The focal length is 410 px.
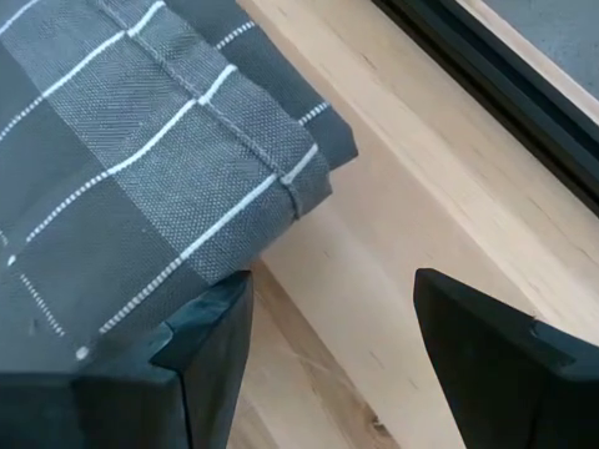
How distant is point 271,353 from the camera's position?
0.630ft

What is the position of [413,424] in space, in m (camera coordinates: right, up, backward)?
(0.051, -0.089, -0.179)

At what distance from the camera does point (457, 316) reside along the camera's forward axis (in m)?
0.083

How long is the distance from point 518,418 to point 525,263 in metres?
0.144

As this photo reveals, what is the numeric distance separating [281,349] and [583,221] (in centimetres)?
15.7

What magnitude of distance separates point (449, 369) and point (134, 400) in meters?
0.068

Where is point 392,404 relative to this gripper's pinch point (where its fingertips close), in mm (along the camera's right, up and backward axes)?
(33, -63, -73)

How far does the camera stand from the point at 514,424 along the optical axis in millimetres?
67

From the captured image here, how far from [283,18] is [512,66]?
0.129m

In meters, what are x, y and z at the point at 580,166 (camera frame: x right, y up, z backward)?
(0.130, 0.027, -0.186)

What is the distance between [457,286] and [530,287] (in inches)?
4.73

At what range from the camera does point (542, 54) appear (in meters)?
0.210

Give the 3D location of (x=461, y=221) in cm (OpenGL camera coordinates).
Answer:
(7.9, 0.2, -19.8)

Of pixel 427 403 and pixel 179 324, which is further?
pixel 427 403

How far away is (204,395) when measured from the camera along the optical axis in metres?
0.068

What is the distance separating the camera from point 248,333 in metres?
0.099

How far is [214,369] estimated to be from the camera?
0.237ft

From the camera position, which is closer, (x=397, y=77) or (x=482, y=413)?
(x=482, y=413)

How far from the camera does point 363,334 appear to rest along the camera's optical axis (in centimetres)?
19.0

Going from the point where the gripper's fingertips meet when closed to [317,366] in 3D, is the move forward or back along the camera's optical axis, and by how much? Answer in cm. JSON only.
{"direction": "forward", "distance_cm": 8.0}

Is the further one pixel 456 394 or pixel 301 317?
pixel 301 317

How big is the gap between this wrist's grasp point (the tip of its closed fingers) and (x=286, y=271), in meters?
0.093

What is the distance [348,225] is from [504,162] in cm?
8.5

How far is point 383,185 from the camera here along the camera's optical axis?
0.207m

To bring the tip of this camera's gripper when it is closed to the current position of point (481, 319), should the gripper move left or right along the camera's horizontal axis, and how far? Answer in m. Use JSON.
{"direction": "right", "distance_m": 0.024}
